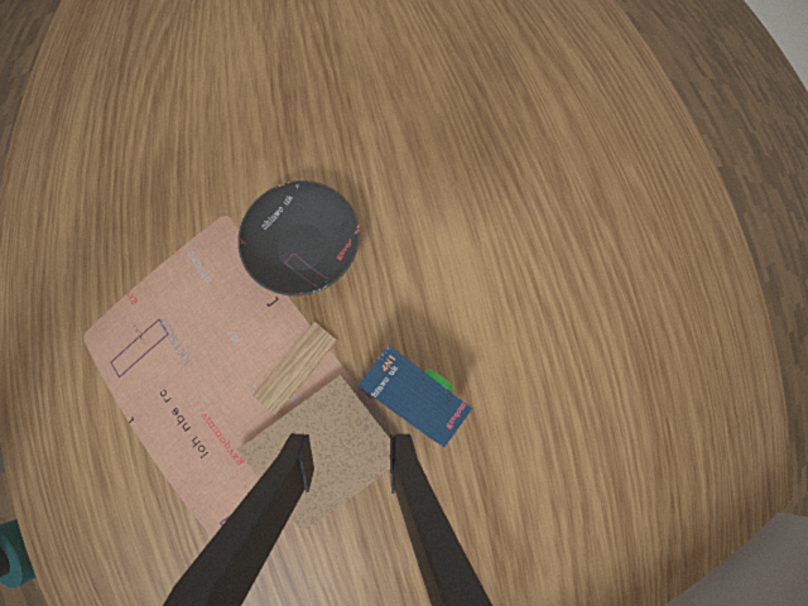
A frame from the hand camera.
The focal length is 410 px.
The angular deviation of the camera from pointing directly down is 14°.
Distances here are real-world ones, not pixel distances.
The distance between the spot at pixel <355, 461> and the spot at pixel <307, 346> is 125mm.
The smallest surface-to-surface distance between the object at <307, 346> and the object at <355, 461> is 6mm.
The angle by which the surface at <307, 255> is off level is 0°.
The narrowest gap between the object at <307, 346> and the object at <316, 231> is 32mm.
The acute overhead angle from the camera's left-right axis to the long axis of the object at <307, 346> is 52°.
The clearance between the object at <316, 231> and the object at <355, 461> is 83mm.
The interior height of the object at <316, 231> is 34mm.
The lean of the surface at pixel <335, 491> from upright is 90°.
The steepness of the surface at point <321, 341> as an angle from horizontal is 0°.
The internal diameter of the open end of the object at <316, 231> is 121mm.
